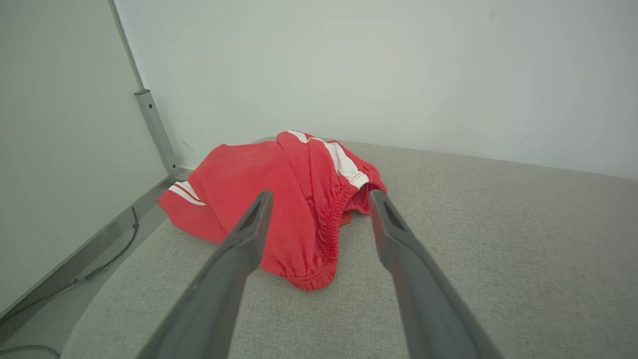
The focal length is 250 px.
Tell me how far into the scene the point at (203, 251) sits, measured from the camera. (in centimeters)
28.2cm.

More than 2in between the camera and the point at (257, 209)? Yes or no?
Yes.

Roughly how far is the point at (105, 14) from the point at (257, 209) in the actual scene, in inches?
32.5in.

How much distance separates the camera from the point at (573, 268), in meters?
0.243m.

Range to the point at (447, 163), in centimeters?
41.8cm.

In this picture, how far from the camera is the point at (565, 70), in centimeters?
46.5cm.

